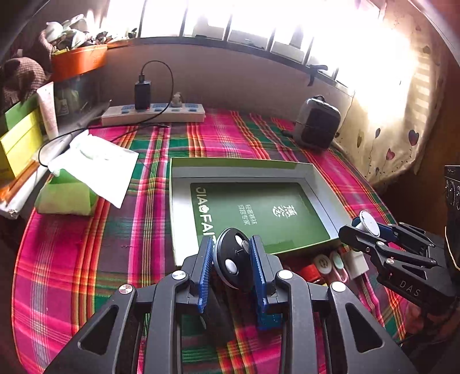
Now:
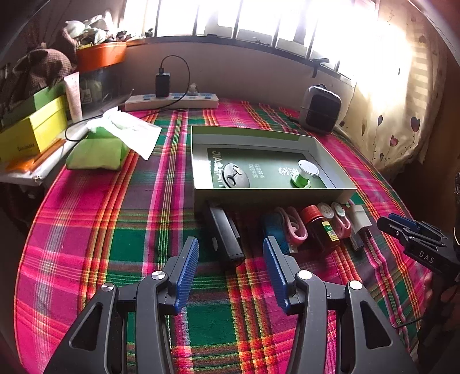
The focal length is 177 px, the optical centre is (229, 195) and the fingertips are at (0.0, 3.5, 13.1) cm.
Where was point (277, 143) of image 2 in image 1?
[270, 172]
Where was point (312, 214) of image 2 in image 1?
[309, 276]
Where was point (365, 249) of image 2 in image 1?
[359, 295]
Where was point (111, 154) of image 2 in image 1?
[80, 199]
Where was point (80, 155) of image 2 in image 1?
[47, 199]
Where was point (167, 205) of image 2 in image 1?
[147, 268]
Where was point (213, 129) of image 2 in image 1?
[196, 159]
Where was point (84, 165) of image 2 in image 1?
[53, 211]
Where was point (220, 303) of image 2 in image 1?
[211, 372]
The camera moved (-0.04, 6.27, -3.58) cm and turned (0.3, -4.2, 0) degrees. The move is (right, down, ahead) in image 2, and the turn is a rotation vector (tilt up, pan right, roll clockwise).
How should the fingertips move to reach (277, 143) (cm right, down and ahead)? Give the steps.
In image 1: (270, 172)
Lens distortion: too large to triangulate
Depth ≈ 31.5 cm
Right of the camera ≈ 9.0 cm
Down from the camera ≈ -9.8 cm
From the fingertips = (right, down, depth) - fingertips = (9.0, -9.8, 31.5) - (0.0, 3.5, 13.1) = (9.0, -13.3, 18.4) cm
Between the fingers? no
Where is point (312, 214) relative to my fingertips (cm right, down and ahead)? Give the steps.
In image 1: (309, 276)
Lens distortion: too large to triangulate
Depth ≈ 18.3 cm
Right of the camera ≈ 9.3 cm
Down from the camera ≈ 2.2 cm
From the fingertips = (right, down, depth) - fingertips = (9.3, 2.2, 18.3) - (0.0, 3.5, 13.1) = (9.3, -1.3, 5.2) cm
Between the fingers? no
